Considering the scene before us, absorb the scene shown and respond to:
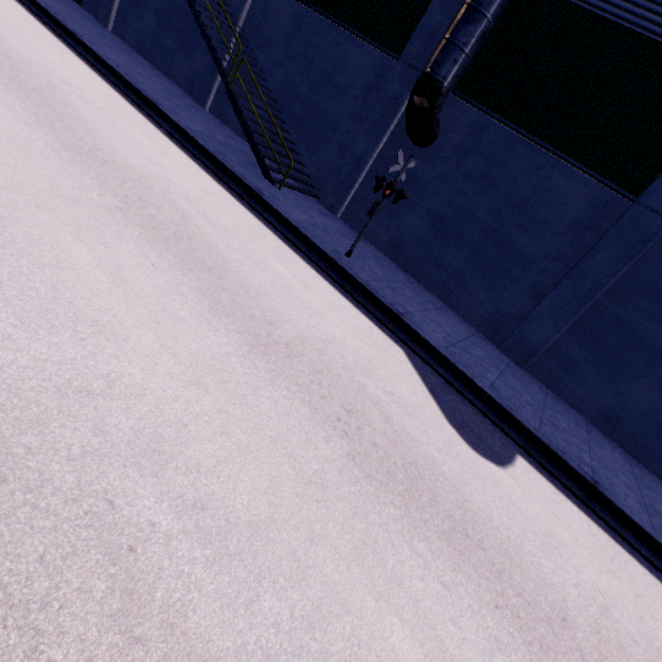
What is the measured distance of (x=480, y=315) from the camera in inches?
472

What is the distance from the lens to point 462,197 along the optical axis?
1200 cm

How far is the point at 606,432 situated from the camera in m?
10.5

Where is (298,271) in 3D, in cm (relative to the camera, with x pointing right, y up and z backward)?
(-66, 122, -818)

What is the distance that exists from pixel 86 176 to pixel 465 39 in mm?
9736

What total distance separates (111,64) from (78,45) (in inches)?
68.9

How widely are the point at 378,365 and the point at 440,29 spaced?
10.9 meters

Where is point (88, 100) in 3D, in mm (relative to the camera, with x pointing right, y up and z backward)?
(-5695, 5399, -9554)

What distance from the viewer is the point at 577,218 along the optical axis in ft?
34.5

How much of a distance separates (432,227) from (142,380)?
10.9 meters

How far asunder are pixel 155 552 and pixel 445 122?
1316cm

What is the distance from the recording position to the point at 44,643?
188 cm

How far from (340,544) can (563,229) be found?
1076cm

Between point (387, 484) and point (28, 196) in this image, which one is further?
point (28, 196)

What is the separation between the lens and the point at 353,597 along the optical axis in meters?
2.95

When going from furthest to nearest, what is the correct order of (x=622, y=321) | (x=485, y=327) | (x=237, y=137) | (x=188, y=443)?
(x=237, y=137)
(x=485, y=327)
(x=622, y=321)
(x=188, y=443)

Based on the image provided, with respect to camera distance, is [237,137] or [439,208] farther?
[237,137]

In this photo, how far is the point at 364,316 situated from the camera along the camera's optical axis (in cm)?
821

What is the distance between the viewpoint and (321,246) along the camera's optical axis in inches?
381

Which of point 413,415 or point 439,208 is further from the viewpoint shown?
point 439,208

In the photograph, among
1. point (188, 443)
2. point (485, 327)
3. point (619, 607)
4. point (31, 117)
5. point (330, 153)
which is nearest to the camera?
point (188, 443)

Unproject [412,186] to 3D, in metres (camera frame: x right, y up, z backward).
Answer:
(2.63, 4.64, -12.77)

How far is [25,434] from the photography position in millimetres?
2633
